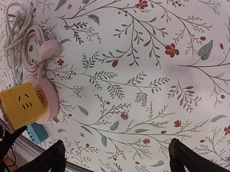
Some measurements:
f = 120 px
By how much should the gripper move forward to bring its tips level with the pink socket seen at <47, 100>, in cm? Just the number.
10.2
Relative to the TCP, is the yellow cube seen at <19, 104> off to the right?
No.
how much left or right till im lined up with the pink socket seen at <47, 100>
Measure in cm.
left 12.2
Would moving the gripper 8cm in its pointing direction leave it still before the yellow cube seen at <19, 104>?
No.
